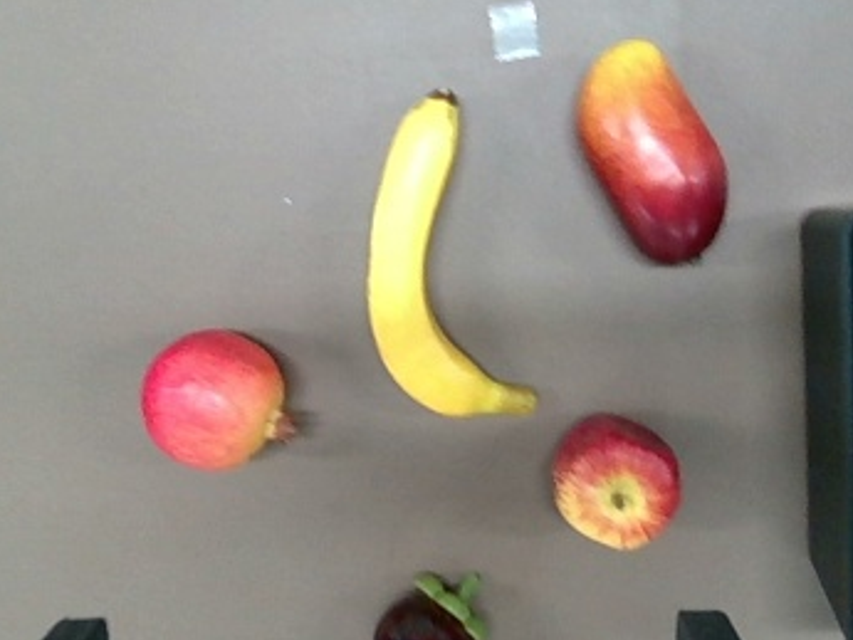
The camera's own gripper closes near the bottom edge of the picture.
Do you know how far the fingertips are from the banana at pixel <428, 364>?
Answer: ~14.6 inches
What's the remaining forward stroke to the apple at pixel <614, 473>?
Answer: ~13.5 inches
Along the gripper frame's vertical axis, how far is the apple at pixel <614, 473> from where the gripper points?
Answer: down: 2.9 inches
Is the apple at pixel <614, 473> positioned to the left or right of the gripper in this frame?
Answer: right
